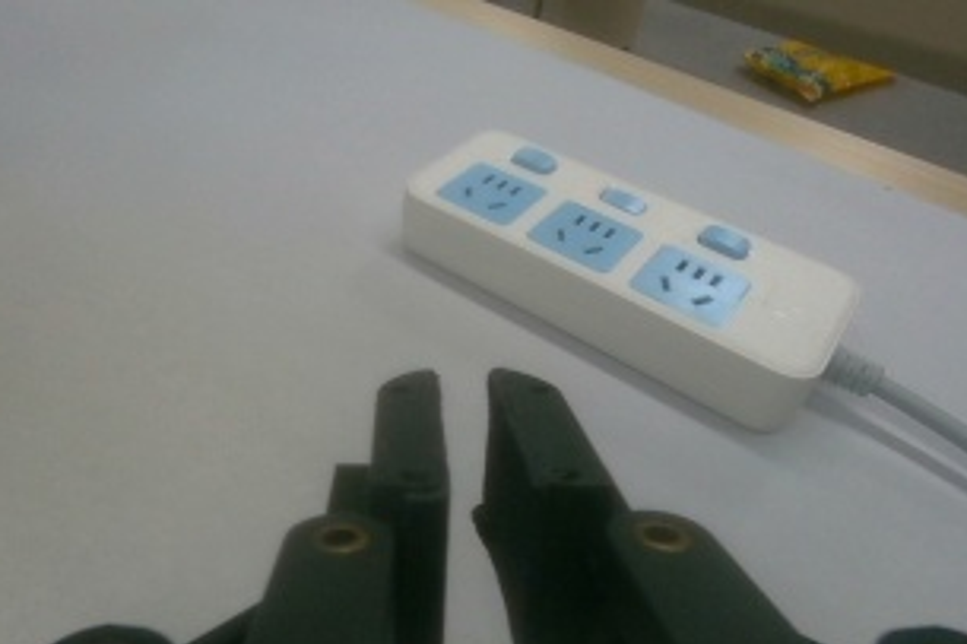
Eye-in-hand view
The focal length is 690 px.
Sorting detections by x descending, would the small blue switch button at [721, 239] come after or before an object sitting exactly at the image centre?
[A] before [B] after
Answer:
A
In which direction, left or right, would the power strip at [711, 309] travel across the frame if it were brought toward the middle?
[A] left [B] right
Answer:
A
